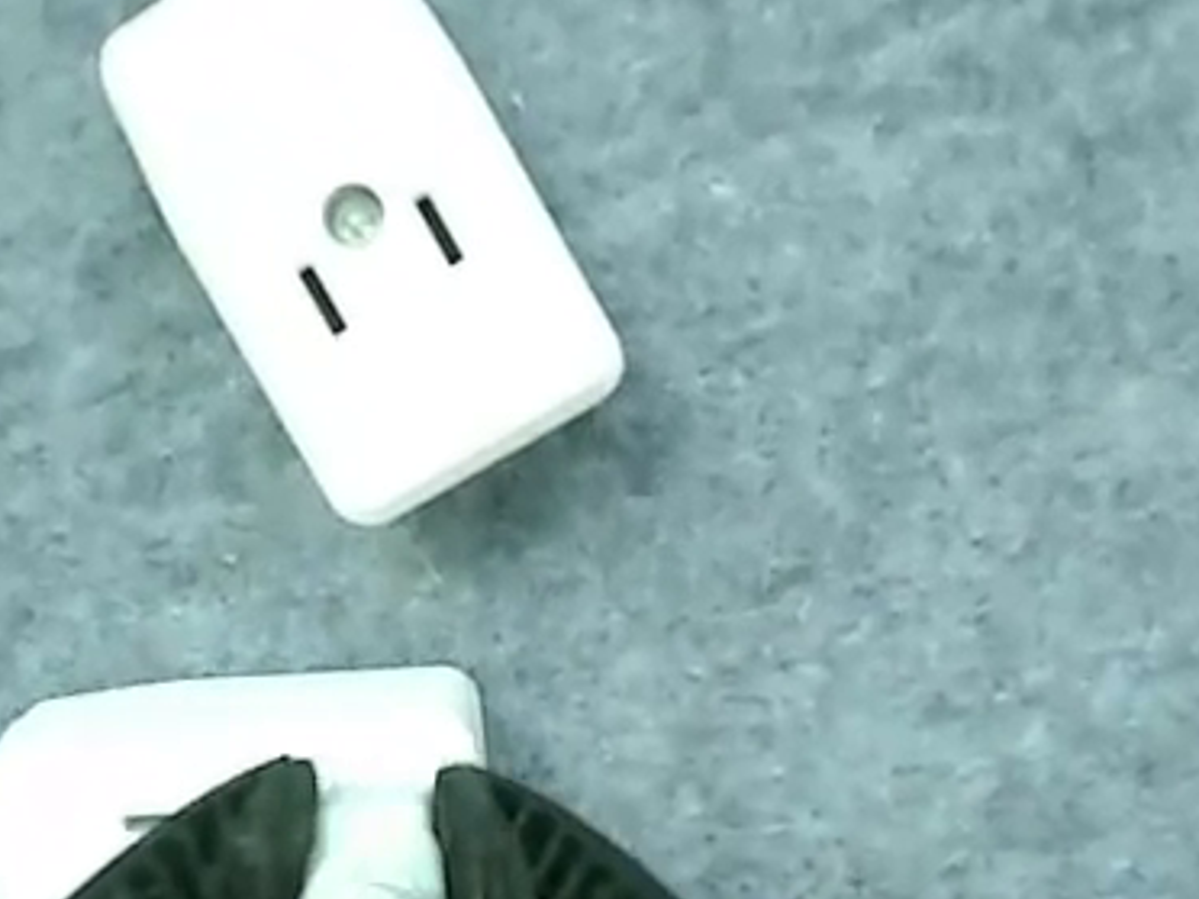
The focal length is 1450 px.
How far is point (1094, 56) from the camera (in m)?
0.099
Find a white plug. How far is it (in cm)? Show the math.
Pixel: (365, 233)
Edge pixels: (191, 261), (479, 94)
Size in the image = sqrt((479 - 191)**2 + (261 - 94)**2) = 333 px
True size ~ 1.9 cm
Distance from the camera = focal length * true size / size in the image = 1450 * 1.9 / 333 = 8.3 cm
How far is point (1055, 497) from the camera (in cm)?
11.0
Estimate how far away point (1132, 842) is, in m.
0.121
